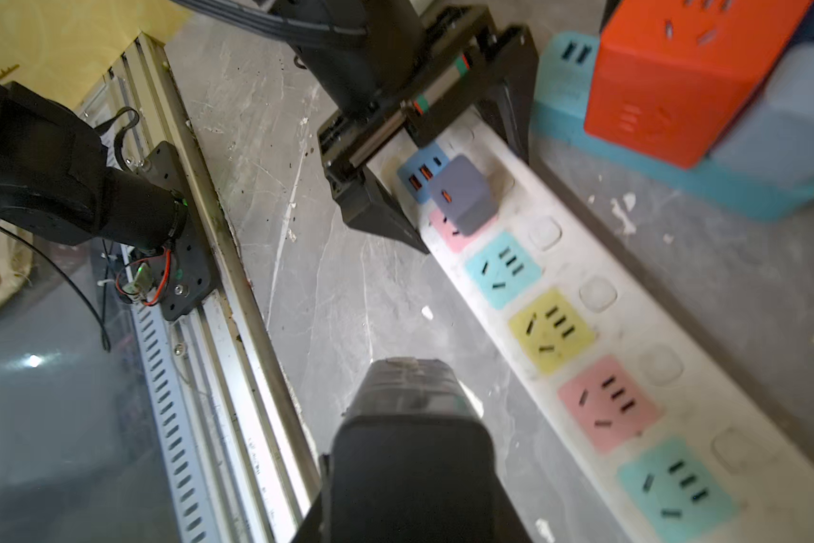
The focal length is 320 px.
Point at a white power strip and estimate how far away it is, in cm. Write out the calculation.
Location: (708, 487)
Opposite edges: (547, 419), (664, 309)
Size in the image = √((664 − 547)² + (419 − 309)²) = 161 px
Physical size ≈ 7.8 cm
Depth = focal length × physical size / size in the image = 320 × 7.8 / 161 = 15.5 cm
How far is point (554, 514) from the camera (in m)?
0.187
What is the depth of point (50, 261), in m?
0.434
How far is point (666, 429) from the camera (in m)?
0.152
